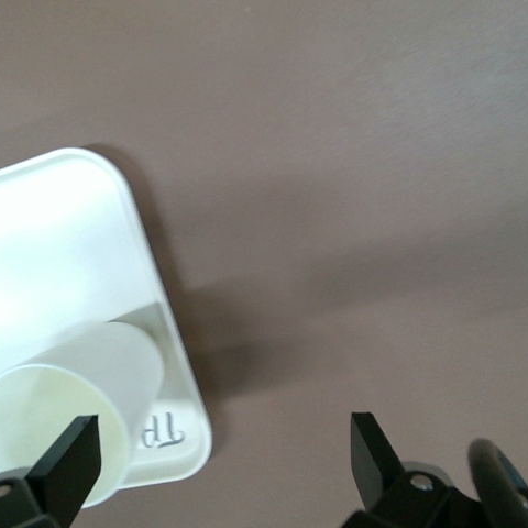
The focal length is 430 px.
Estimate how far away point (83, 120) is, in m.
0.249
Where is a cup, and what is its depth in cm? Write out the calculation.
Position in the image: (105, 373)
Edges: (4, 372), (141, 429)
Size in the image = √((141 - 4)² + (429 - 372)²) = 148 px
Real size ≈ 7.0 cm
Distance = focal length · real size / size in the image = 430 · 7.0 / 148 = 20.3 cm
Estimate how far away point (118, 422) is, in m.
0.208
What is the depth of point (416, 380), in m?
0.260
